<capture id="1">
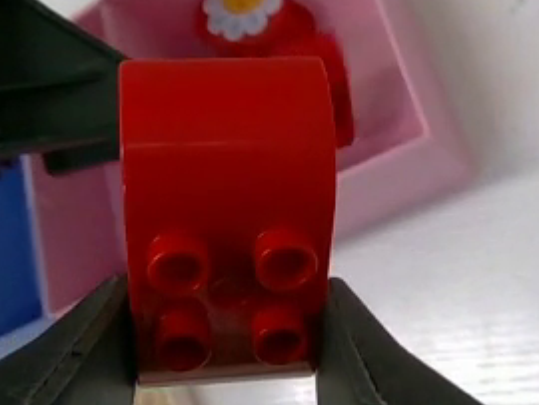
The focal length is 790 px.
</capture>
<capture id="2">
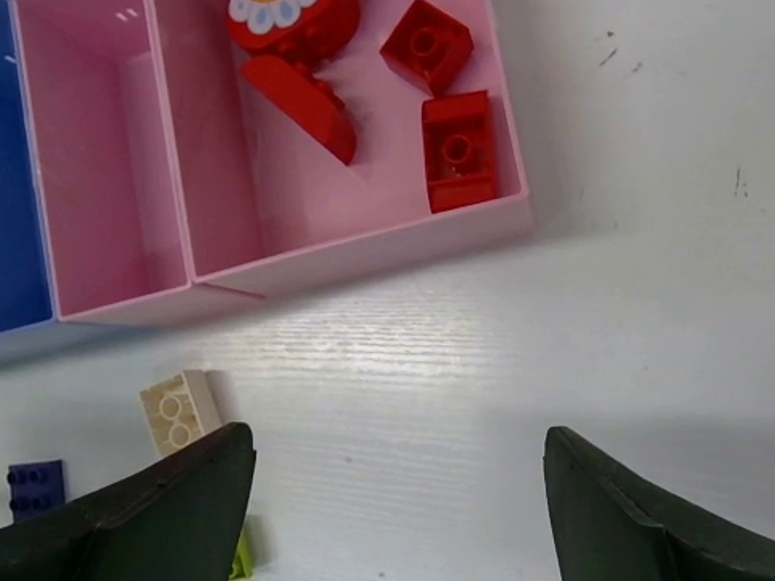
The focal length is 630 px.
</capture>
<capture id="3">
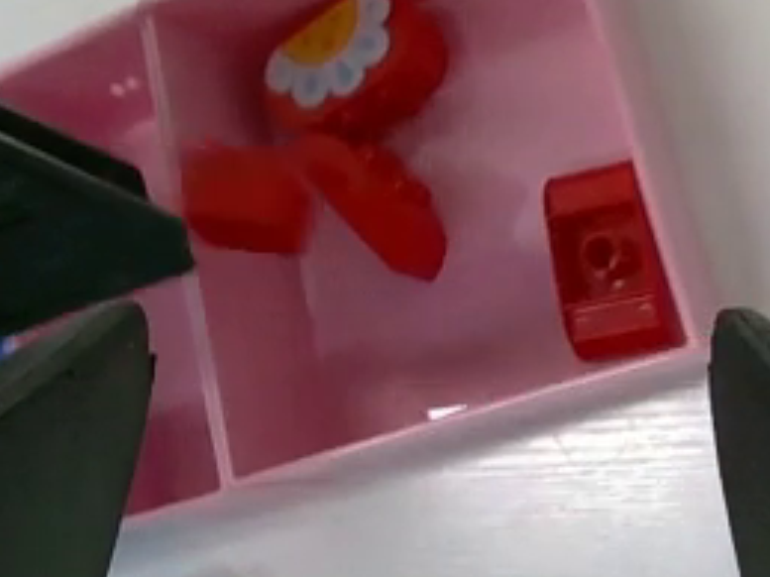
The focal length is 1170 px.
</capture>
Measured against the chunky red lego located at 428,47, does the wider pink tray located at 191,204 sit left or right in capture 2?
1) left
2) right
1)
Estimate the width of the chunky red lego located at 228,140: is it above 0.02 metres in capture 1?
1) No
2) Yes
2)
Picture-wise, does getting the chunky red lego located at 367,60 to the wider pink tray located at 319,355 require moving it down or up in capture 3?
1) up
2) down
2)
